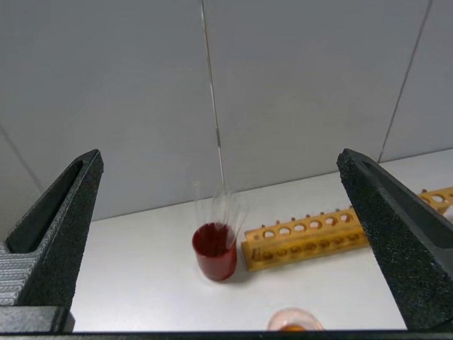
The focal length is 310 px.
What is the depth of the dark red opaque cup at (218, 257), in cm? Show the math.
Actual span ≈ 10.7 cm
Opposite edges: (208, 223), (225, 278)
Span in the image = √((225 - 208)² + (278 - 223)²) = 58 px
Depth = focal length × actual span / span in the image = 310 × 10.7 / 58 = 57.2 cm
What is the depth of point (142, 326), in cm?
55.0
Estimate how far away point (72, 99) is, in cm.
56.8
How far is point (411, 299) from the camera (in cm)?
8.1
